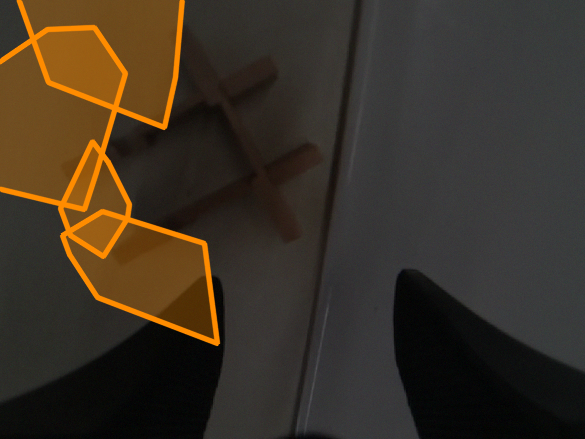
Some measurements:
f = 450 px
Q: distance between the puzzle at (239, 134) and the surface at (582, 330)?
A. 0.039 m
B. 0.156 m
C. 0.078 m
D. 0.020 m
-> B.
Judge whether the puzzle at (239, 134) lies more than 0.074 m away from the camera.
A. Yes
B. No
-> A.
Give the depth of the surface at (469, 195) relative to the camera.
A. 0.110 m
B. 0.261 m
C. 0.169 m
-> C.
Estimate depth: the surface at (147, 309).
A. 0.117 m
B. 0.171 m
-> B.
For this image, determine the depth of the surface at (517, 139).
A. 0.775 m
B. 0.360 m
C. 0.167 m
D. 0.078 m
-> C.
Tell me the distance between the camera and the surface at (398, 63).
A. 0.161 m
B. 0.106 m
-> A.
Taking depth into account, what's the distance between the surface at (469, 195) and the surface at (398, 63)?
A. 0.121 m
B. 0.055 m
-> B.
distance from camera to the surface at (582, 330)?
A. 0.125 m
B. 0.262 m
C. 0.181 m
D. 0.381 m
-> C.
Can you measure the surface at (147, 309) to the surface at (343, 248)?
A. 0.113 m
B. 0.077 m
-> B.
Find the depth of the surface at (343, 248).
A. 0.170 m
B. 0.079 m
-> A.
